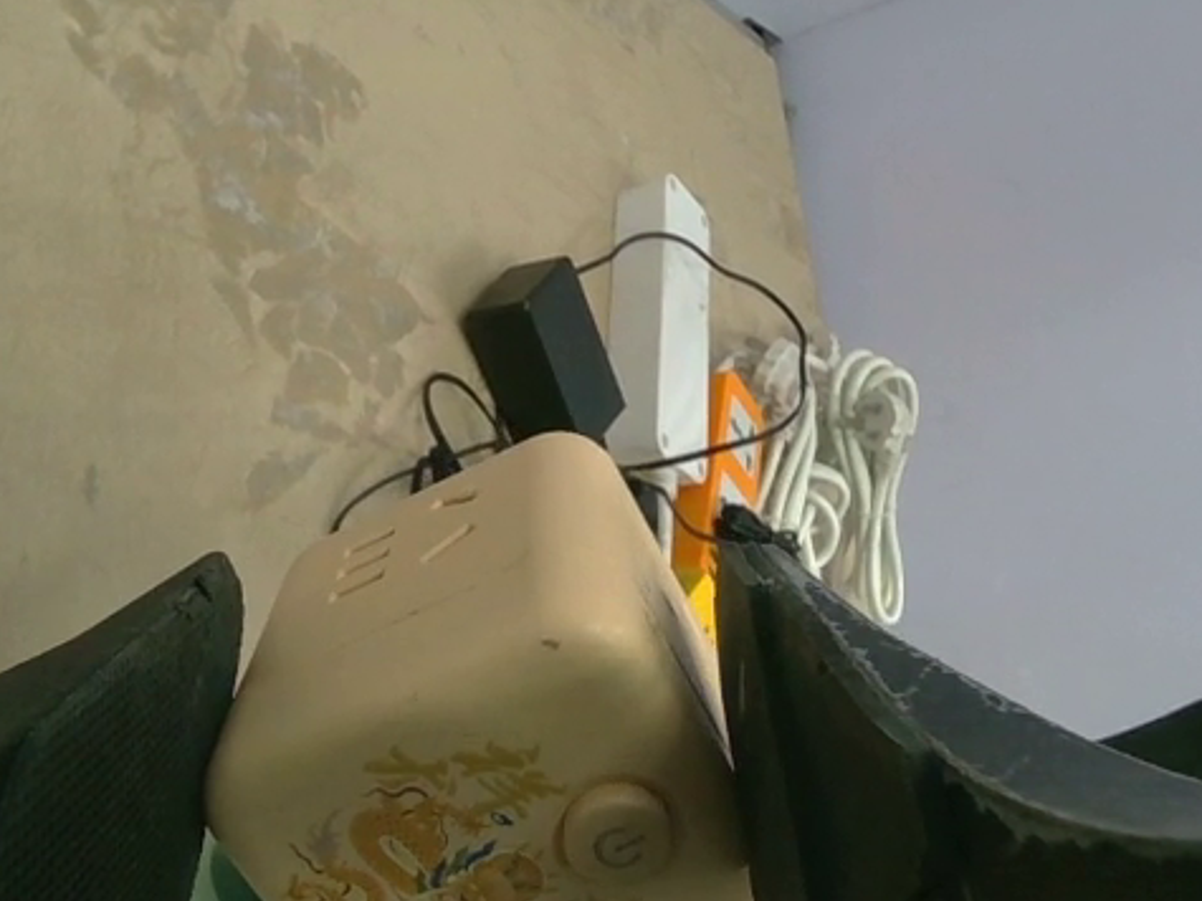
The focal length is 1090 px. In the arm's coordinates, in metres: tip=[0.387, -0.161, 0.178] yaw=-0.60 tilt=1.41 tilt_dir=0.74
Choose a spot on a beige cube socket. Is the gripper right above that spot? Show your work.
Beige cube socket: at (474, 828)
Going straight down, the gripper lands at: (497, 562)
Error right in the image ≈ -0.012 m
Error up in the image ≈ -0.035 m
Image right, in the arm's axes = (cos(yaw), sin(yaw)) = (cos(-0.60), sin(-0.60)) = (0.825, -0.565)
Image up, in the arm's axes = (-sin(yaw), cos(yaw)) = (0.565, 0.825)
Move = error right * image right + error up * image up = -0.012 * (0.825, -0.565) + (-0.035) * (0.565, 0.825) = (-0.030, -0.022) m
Target = tip + move = (0.387, -0.161) + (-0.030, -0.022) = (0.357, -0.183) m
Distance to move = sqrt((-0.030)^2 + (-0.022)^2) = 0.037 m
Lined up (within 0.02 m)? 0.037 >= 0.02, so no
